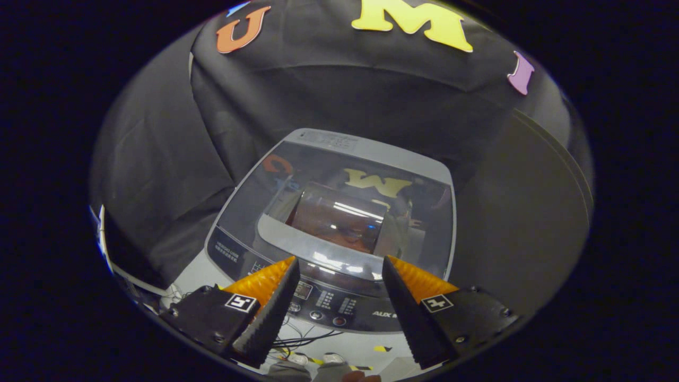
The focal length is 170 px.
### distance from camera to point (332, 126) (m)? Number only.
0.422

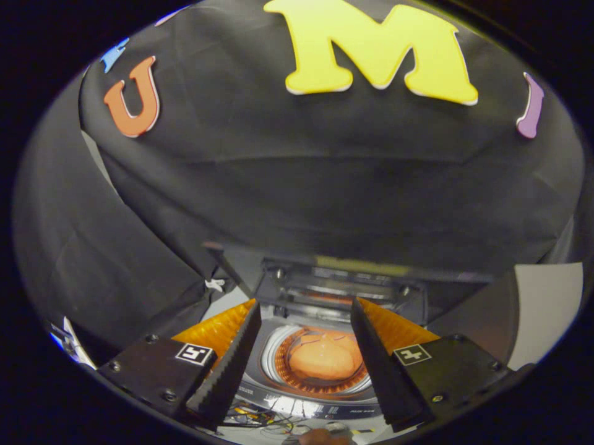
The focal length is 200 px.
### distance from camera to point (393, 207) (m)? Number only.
0.496

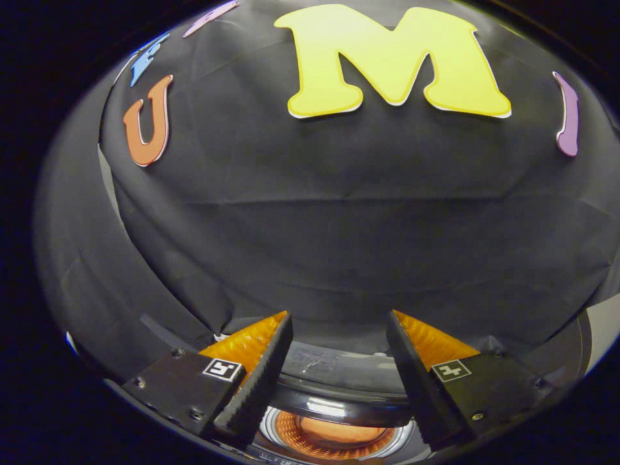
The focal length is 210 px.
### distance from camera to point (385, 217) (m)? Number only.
0.382

